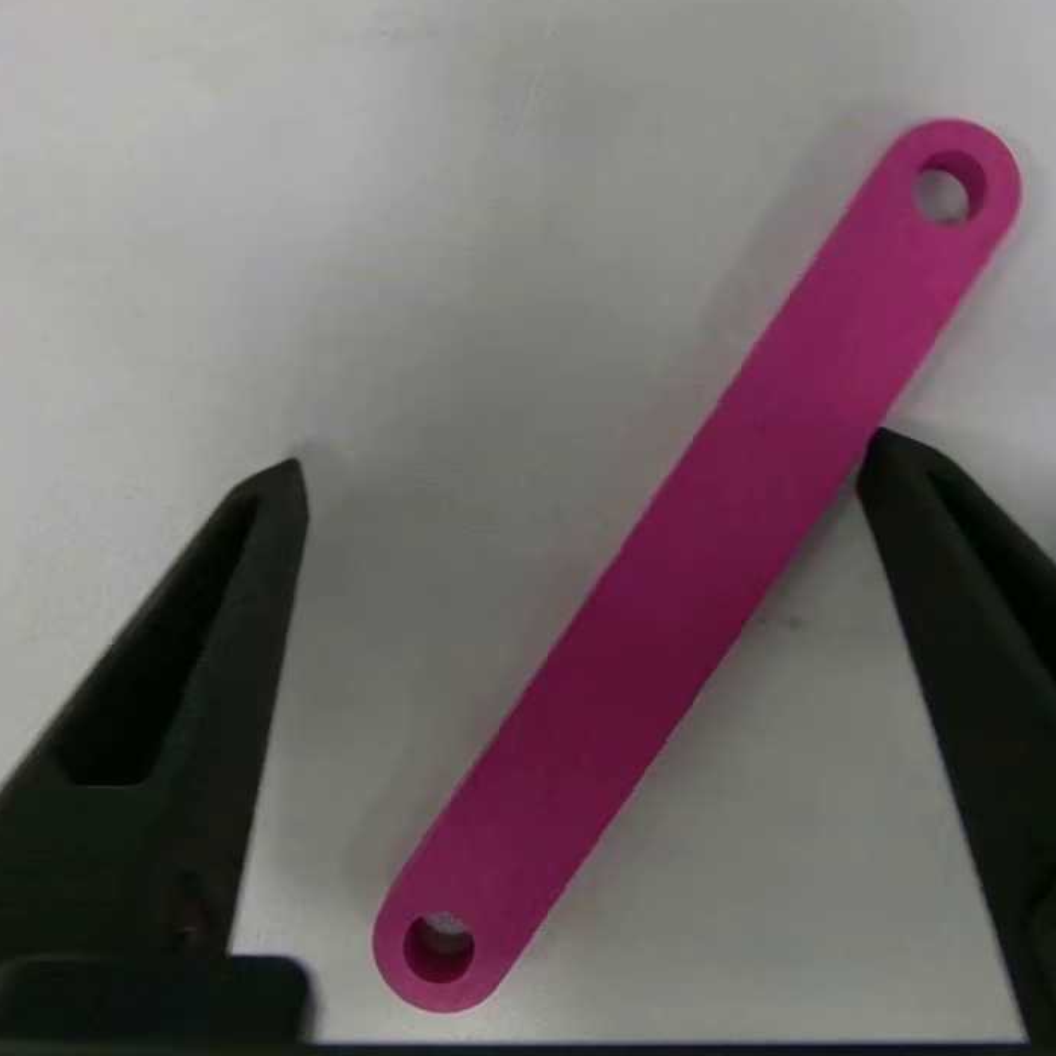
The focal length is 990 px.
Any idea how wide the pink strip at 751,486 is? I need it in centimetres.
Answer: 1.7
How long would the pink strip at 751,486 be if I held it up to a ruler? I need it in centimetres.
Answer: 12.6
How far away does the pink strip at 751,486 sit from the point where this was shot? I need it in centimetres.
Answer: 11.9
